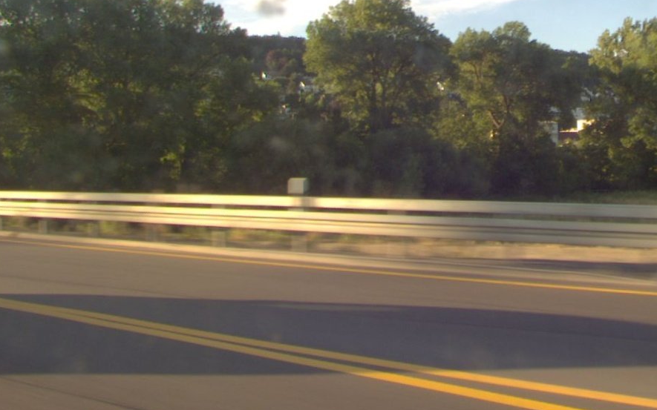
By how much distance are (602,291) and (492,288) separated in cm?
132

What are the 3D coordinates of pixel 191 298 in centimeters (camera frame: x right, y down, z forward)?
(-149, 100, 868)

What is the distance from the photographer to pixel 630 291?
830 cm

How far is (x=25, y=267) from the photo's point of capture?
1180cm

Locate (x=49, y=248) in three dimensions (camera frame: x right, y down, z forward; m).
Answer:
(-4.98, 0.74, 14.41)

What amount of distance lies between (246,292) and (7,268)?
4.70 meters

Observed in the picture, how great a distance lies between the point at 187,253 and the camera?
1311cm

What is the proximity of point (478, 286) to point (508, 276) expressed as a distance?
2.55 feet

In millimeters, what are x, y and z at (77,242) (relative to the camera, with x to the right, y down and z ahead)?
(-4808, 668, 15421)

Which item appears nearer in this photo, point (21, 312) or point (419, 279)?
point (21, 312)

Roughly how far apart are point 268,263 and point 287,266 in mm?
585

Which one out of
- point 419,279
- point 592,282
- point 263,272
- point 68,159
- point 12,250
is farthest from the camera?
point 68,159

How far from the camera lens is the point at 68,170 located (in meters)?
83.8

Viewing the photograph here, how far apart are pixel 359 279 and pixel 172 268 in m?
3.17

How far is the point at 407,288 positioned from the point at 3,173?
280 ft

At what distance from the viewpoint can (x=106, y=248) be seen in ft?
46.9

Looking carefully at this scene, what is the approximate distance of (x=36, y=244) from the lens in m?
15.3

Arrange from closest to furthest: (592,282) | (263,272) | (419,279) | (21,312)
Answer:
(21,312) → (592,282) → (419,279) → (263,272)

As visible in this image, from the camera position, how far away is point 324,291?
8876 mm

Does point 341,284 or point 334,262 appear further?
point 334,262

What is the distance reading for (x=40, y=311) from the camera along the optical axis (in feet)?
26.9

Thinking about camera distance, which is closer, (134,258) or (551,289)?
(551,289)

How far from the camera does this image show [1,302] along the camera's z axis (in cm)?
881
